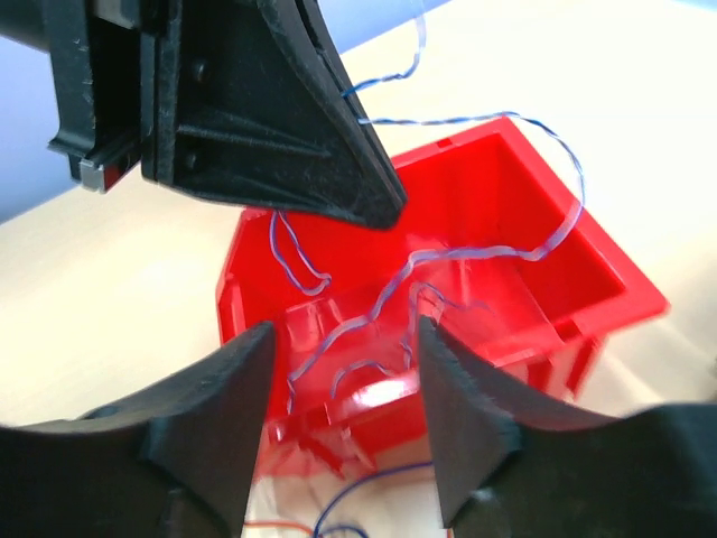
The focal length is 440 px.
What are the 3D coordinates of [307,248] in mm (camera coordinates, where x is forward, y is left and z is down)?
(241, 29, -13)

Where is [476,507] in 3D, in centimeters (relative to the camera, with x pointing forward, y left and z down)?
(7.6, -2.0, 4.1)

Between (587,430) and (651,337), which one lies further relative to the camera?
(651,337)

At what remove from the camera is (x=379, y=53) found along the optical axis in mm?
437

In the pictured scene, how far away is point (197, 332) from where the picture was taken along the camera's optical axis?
0.283 meters

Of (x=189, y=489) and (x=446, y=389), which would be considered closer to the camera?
(x=189, y=489)

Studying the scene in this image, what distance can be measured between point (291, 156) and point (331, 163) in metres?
0.013

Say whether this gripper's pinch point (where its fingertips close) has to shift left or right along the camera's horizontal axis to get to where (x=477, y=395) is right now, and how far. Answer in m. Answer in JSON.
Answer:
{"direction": "right", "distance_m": 0.027}

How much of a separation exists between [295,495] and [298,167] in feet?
0.508

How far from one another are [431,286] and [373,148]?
0.420 feet

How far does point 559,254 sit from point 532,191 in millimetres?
31

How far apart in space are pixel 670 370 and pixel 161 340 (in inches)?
11.25

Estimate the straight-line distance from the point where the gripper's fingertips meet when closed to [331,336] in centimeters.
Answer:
10.8

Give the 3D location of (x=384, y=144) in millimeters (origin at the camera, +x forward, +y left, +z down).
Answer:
(350, -19, -101)

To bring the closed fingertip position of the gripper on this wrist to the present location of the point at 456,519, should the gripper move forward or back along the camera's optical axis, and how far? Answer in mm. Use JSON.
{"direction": "back", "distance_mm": 57}

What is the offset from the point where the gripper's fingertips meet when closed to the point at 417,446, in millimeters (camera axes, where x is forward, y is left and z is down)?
(61, -32, 64)

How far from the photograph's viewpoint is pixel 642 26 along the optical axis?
366 mm

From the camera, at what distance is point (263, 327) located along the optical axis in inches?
5.27

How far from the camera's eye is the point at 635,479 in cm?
3.8

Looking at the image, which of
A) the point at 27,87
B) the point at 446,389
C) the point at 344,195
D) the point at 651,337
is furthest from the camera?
the point at 27,87

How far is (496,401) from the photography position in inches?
3.11

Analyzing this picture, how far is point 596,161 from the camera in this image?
29.0cm

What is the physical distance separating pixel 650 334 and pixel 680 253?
55 mm

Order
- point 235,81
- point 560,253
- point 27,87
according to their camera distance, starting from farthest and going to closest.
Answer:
1. point 27,87
2. point 560,253
3. point 235,81

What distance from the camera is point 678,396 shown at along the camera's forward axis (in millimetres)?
197

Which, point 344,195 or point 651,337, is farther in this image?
point 651,337

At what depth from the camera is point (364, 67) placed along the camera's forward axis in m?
0.427
